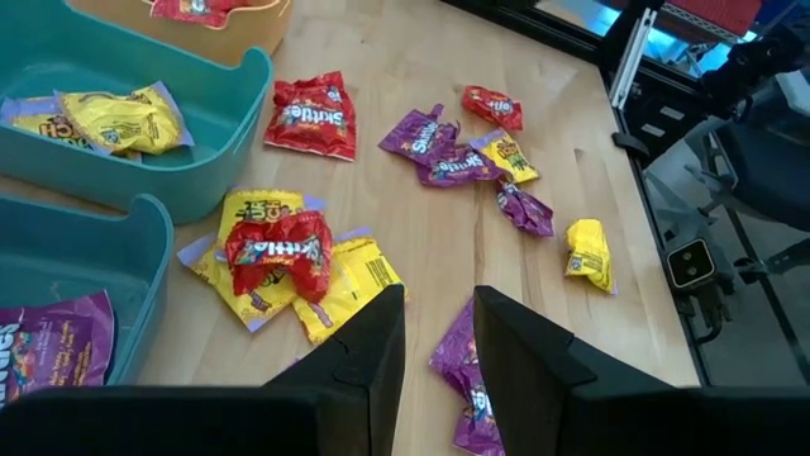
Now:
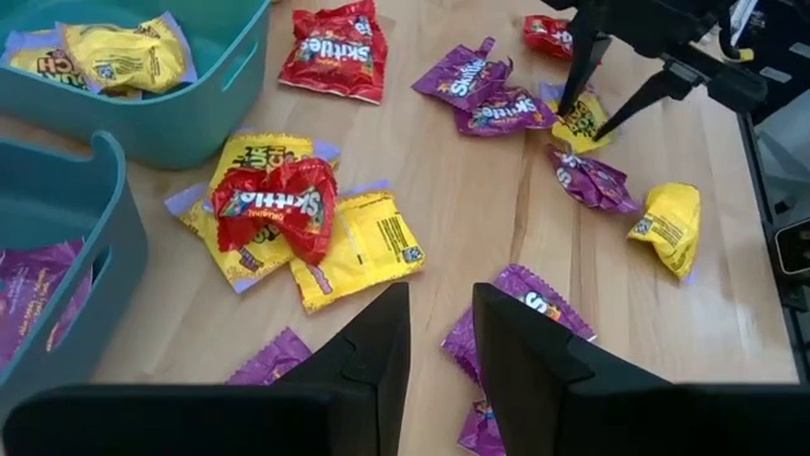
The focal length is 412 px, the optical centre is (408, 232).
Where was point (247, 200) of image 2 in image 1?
[261, 249]
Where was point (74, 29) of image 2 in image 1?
[71, 97]
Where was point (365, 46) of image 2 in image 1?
[338, 112]
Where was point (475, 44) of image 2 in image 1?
[427, 109]
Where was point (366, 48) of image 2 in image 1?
[339, 114]
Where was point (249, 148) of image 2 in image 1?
[249, 203]
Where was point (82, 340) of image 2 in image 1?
[127, 381]
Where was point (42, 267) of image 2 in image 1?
[64, 321]
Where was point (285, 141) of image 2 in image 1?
[278, 195]
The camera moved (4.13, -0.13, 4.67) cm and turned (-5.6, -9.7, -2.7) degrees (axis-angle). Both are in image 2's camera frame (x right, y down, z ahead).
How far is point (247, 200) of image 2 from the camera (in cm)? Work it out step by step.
Match in image 1: (261, 249)
Lens distortion: small
Corrected for the turn = (261, 249) rotated by (5.6, 9.7, 2.7) degrees = (336, 204)
Disparity in x = 336 - 247 = 89 px
Pixels from centre = 336 - 408 = -72 px
Depth = (focal length * move right - pixels from centre * move ahead) / disparity = (412 * 4.13 - (-72) * 4.67) / 89 = (1701.56 - (-336.24)) / 89 = 2037.8 / 89 = 22.9 cm
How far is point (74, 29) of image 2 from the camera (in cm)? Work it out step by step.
Match in image 1: (71, 97)
Lens distortion: small
Corrected for the turn = (71, 97) rotated by (5.6, 9.7, 2.7) degrees = (171, 56)
Disparity in x = 171 - 74 = 97 px
Pixels from centre = 171 - 408 = -237 px
Depth = (focal length * move right - pixels from centre * move ahead) / disparity = (412 * 4.13 - (-237) * 4.67) / 97 = (1701.56 - (-1106.79)) / 97 = 2808.35 / 97 = 29.0 cm
